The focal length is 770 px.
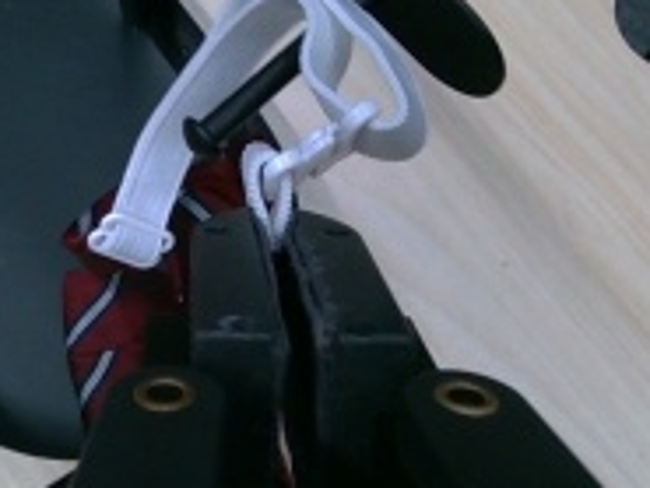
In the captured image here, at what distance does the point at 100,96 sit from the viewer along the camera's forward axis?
0.294 m

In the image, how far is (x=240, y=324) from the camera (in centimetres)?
7.9

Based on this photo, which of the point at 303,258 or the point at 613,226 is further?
the point at 613,226

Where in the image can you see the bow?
[110,307]

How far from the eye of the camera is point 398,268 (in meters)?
0.304

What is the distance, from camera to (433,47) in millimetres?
119

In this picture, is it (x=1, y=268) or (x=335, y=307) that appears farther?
(x=1, y=268)

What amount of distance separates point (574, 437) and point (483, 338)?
0.047 meters

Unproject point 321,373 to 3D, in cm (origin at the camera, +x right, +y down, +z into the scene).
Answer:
(-0.1, 1.3, 7.8)

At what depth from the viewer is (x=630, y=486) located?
30.3 cm

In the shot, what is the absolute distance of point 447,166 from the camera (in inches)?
12.42

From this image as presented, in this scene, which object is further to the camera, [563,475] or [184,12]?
[184,12]

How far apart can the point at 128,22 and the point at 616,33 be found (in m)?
0.203

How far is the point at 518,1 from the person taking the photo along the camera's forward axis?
1.098 ft

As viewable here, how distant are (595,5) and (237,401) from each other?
1.021 feet

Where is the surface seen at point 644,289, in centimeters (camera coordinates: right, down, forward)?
(12.0, 1.7, 31.9)

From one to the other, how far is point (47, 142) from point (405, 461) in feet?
0.833

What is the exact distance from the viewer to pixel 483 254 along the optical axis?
0.311m
